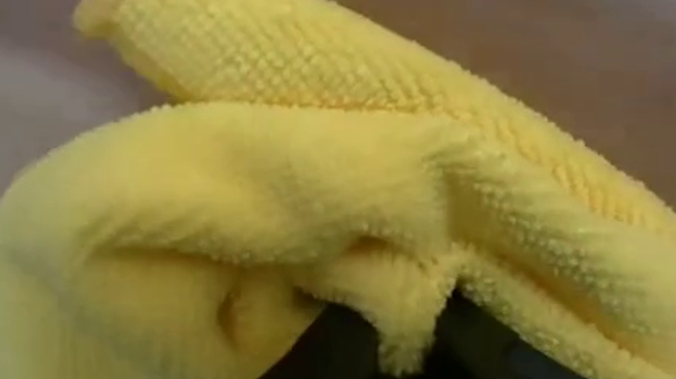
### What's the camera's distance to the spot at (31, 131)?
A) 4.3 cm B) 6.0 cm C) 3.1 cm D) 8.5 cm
D

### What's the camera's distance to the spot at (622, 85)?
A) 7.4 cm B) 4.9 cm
A

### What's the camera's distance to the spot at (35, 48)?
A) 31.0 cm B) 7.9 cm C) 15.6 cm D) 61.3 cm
B

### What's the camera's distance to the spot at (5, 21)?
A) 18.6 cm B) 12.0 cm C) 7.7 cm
C

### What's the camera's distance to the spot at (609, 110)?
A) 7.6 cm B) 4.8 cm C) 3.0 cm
A

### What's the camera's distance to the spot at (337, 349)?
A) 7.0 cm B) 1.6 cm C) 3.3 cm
A

